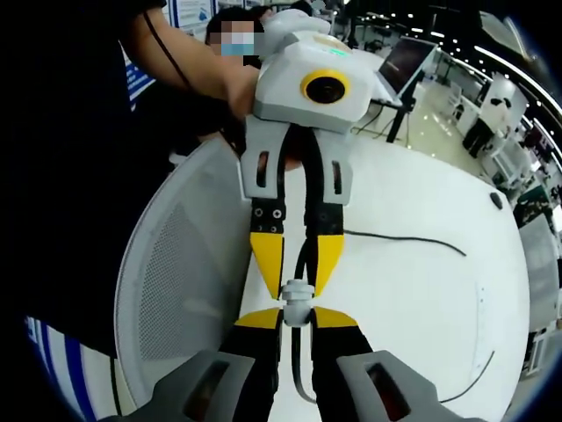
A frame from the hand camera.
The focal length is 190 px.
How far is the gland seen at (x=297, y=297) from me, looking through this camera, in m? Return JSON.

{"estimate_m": 0.111}

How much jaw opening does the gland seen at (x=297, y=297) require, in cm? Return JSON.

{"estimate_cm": 1.7}

